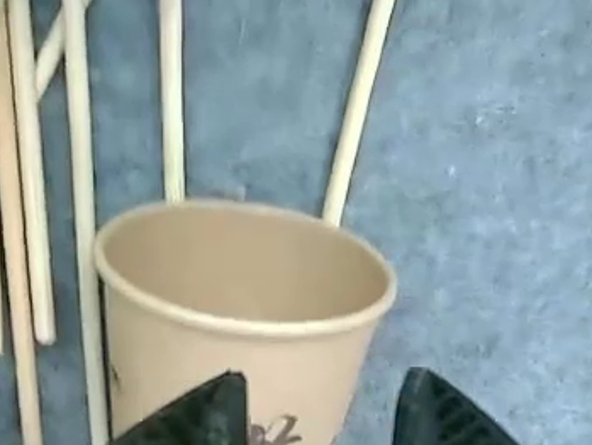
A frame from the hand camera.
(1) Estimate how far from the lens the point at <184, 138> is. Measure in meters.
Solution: 0.220 m
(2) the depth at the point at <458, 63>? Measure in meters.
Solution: 0.216 m
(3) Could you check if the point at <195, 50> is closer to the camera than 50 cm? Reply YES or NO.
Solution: YES
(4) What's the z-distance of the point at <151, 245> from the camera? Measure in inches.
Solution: 8.6 in
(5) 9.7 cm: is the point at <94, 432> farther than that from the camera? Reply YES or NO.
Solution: YES
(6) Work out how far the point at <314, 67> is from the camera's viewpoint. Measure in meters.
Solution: 0.216 m
